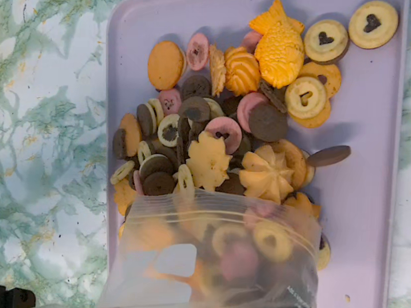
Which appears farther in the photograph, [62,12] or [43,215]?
[43,215]

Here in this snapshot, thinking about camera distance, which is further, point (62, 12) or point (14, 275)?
point (14, 275)

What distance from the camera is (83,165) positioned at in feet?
1.258

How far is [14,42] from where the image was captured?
1.404ft

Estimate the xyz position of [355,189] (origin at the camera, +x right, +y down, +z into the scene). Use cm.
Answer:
(11.2, 2.5, 26.4)

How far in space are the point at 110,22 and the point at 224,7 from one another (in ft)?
0.406

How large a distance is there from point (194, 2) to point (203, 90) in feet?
0.261

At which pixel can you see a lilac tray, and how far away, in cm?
[368,194], 26.0 cm

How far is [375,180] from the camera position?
258 millimetres

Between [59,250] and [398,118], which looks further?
[59,250]

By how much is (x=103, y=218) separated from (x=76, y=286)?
0.097 meters

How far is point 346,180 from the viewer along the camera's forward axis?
0.266m

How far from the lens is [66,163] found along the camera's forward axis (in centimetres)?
39.6

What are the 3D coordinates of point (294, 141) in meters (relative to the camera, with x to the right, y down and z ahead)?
(0.071, -0.009, 0.281)

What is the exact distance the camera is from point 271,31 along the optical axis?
261 mm

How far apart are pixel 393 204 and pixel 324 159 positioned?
0.053m

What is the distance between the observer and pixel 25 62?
42.1 centimetres

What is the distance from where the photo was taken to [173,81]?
31.0cm
